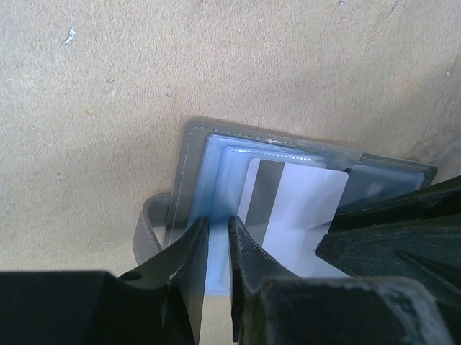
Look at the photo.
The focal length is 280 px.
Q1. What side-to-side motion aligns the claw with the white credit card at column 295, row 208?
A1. Right by 0.042 meters

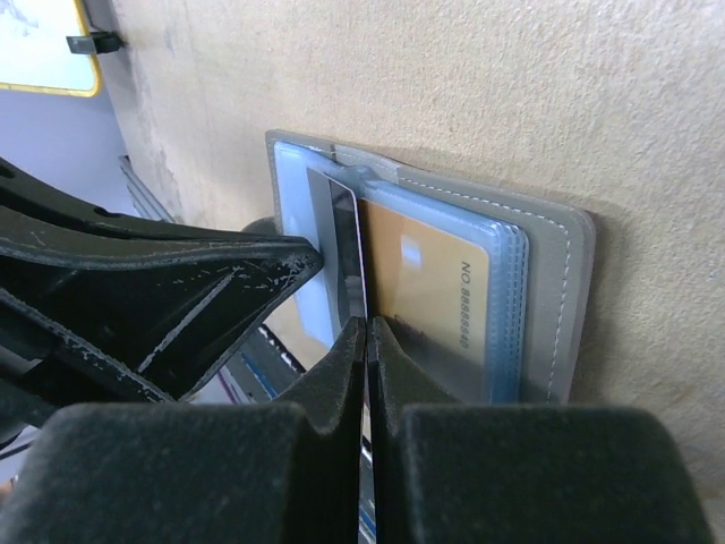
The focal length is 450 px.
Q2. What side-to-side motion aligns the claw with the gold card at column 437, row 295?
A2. Right by 0.020 meters

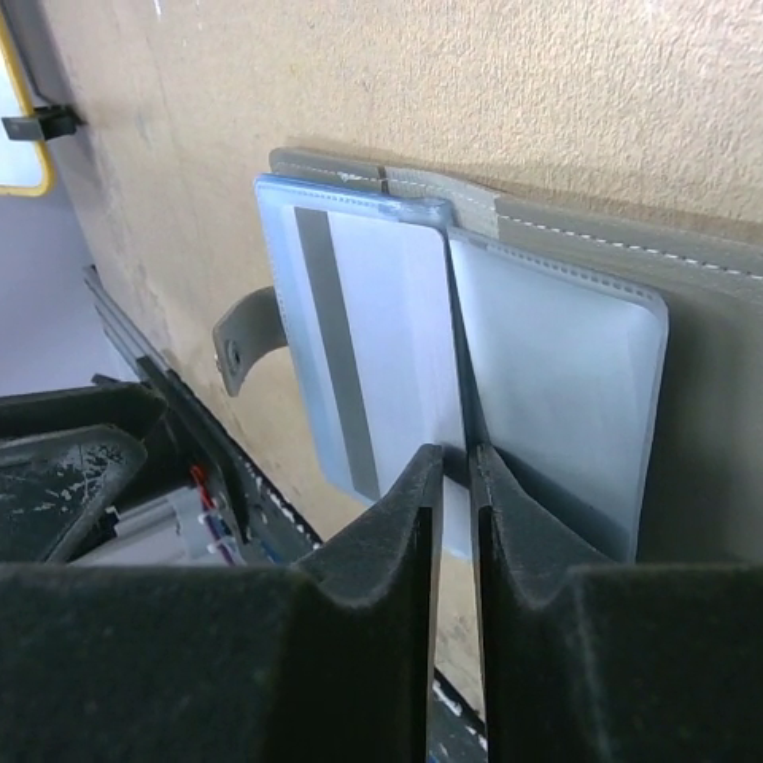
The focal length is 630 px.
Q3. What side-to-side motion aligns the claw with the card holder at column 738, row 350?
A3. Right by 0.039 meters

